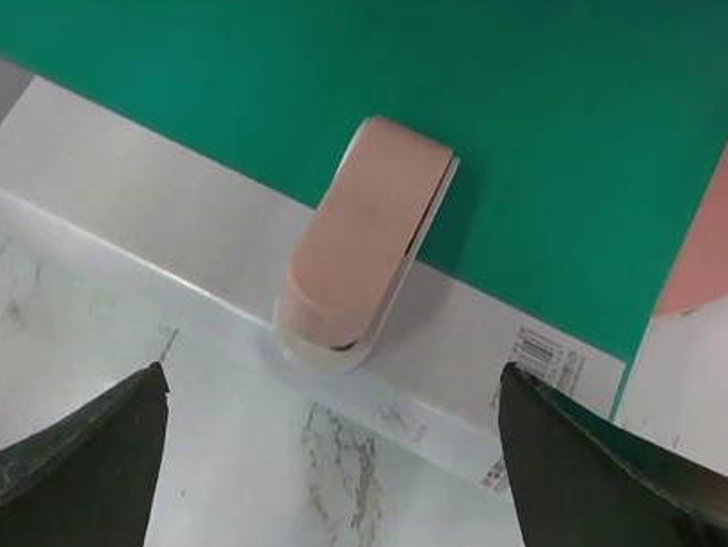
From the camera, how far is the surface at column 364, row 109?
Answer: 20.6 centimeters
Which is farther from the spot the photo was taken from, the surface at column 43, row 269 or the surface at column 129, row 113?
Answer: the surface at column 43, row 269
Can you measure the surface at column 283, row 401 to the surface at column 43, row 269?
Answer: 9.3 centimeters
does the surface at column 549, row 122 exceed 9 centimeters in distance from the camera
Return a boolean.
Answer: true
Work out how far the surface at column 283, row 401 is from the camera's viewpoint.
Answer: 22.3 centimeters
